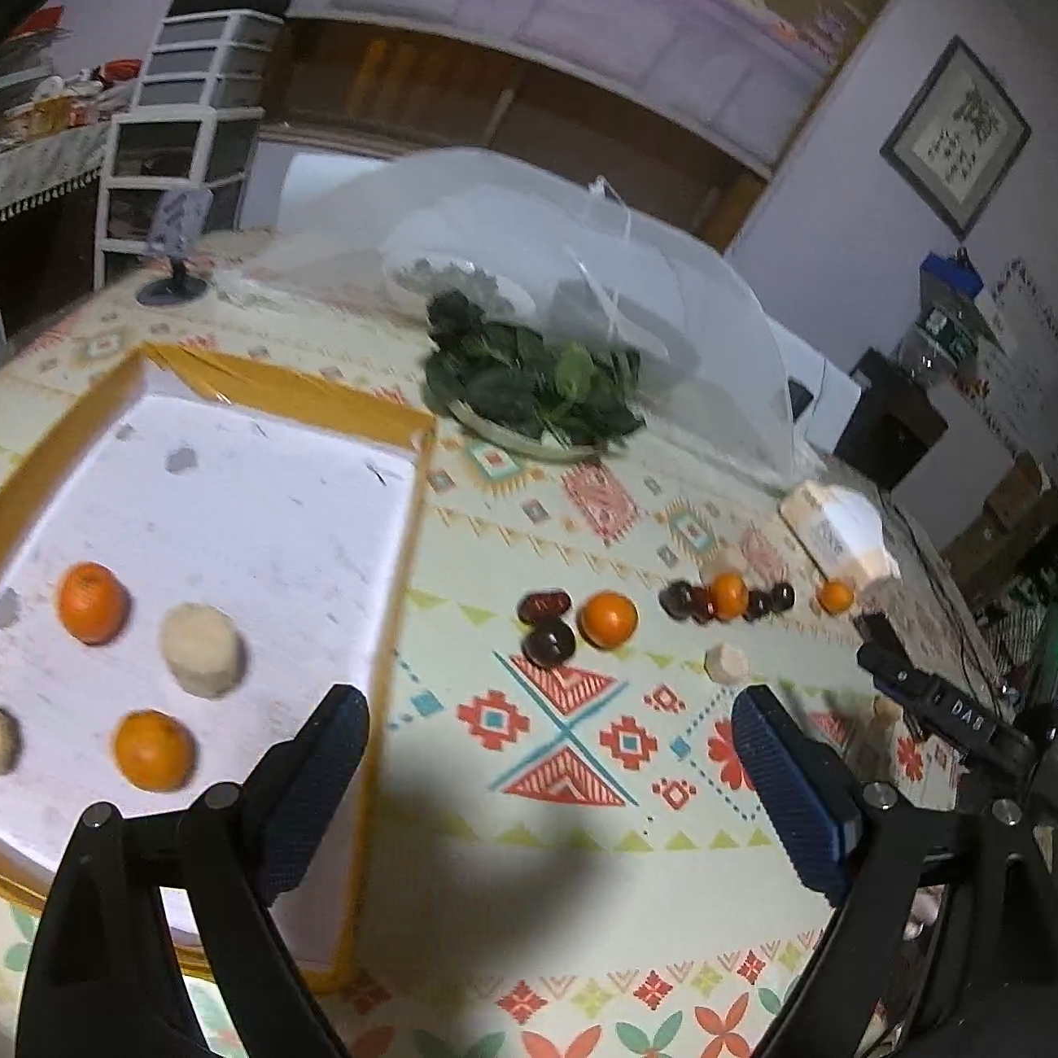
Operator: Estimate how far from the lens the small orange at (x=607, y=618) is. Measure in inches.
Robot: 11.2 inches
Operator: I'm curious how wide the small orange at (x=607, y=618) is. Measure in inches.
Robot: 1.3 inches
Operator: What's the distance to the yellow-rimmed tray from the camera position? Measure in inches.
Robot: 10.2 inches
